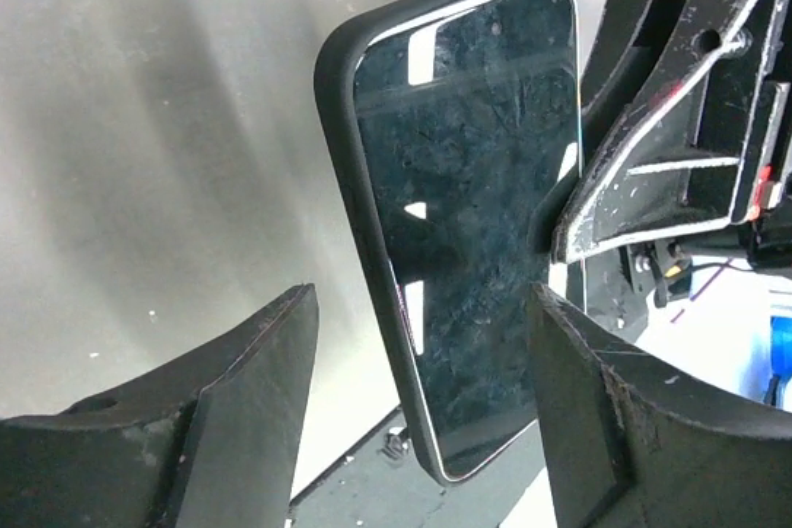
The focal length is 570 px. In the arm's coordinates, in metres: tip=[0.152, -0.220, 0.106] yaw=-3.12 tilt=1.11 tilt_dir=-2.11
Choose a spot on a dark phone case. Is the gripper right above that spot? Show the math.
Dark phone case: at (342, 50)
Where the gripper would land: (419, 298)
Error right in the picture ≈ -0.036 m
Error up in the picture ≈ 0.055 m
Picture right, in the arm's axes = (cos(yaw), sin(yaw)) = (cos(-3.12), sin(-3.12)) = (-1.000, -0.022)
Picture up, in the arm's axes = (-sin(yaw), cos(yaw)) = (0.022, -1.000)
Move = error right × picture right + error up × picture up = -0.036 × (-1.000, -0.022) + 0.055 × (0.022, -1.000) = (0.037, -0.054) m
New position = tip + move = (0.152, -0.220) + (0.037, -0.054) = (0.189, -0.274) m
Length of the move = √(0.037² + (-0.054)²) = 0.065 m
Lined up (within 0.02 m)? 0.065 ≥ 0.02, so no
